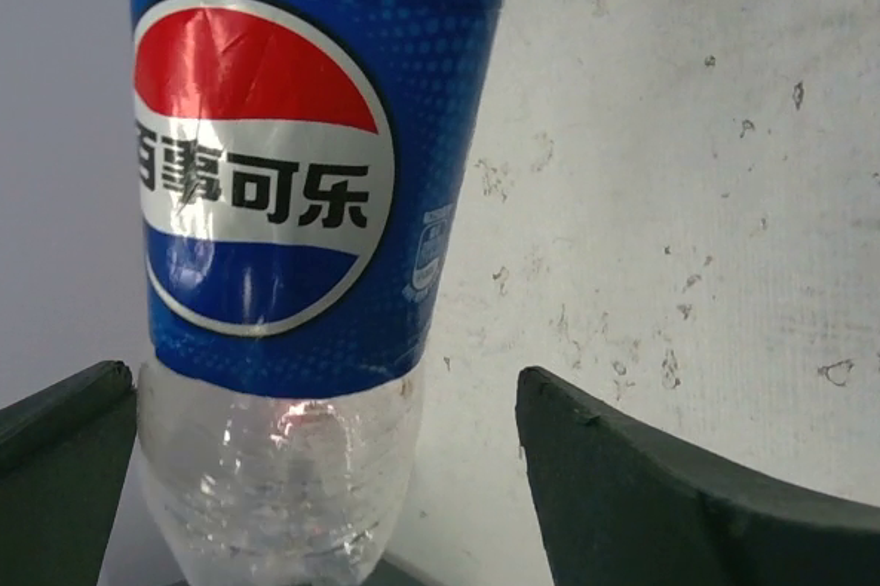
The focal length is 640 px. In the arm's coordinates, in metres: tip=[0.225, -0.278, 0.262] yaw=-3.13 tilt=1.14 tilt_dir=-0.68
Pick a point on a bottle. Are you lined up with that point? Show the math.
Bottle: pixel (263, 233)
Where the gripper would land if lowered vertically: (838, 266)
Error right in the image ≈ 0.022 m (measured parallel to the ground, though from here the point appears left of the landing spot)
Error up in the image ≈ 0.039 m
Image right, in the arm's axes = (cos(yaw), sin(yaw)) = (cos(-3.13), sin(-3.13)) = (-1.000, -0.012)
Image up, in the arm's axes = (-sin(yaw), cos(yaw)) = (0.012, -1.000)
Move = error right × image right + error up × image up = 0.022 × (-1.000, -0.012) + 0.039 × (0.012, -1.000) = (-0.022, -0.039) m
New position = tip + move = (0.225, -0.278) + (-0.022, -0.039) = (0.203, -0.317) m
Length of the move = √((-0.022)² + (-0.039)²) = 0.045 m
Lined up (within 0.02 m)? 0.045 ≥ 0.02, so no
